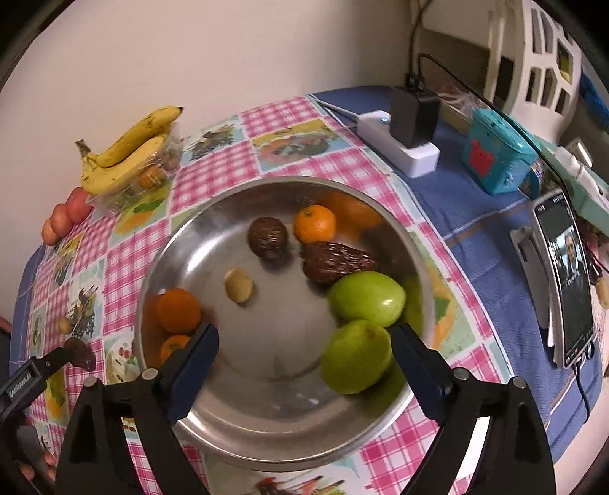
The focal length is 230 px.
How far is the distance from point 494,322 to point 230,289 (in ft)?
0.735

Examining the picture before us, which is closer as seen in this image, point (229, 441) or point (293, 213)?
point (229, 441)

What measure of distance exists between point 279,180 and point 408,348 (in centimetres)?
17.9

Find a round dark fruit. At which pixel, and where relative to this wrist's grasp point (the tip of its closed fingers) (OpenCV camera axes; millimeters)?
[267,236], offset (-30, -57, 58)

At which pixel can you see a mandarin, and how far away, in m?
(315,224), 0.183 m

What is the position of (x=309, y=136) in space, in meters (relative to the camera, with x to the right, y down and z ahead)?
(0.008, -0.175, 0.294)

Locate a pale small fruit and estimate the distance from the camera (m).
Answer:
(238, 285), 0.179 m

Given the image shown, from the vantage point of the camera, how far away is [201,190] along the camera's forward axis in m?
0.262

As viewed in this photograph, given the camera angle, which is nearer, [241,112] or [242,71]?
[242,71]

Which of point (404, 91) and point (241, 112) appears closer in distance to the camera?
point (404, 91)

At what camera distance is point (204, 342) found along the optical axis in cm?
9.1

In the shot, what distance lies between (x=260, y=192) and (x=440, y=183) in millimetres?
194

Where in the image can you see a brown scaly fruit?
(335,261)

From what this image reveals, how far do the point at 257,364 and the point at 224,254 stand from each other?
10.7cm

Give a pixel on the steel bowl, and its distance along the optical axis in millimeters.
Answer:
[266,430], 134 millimeters

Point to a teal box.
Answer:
(495, 152)

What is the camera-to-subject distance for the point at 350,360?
0.392 ft

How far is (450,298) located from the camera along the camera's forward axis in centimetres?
16.2

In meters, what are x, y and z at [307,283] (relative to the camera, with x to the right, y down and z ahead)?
(0.003, 0.018, 0.191)

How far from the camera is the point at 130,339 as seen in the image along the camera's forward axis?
187 mm

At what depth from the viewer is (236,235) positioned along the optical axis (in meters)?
0.221

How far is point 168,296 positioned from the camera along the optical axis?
0.546 feet

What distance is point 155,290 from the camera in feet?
0.592
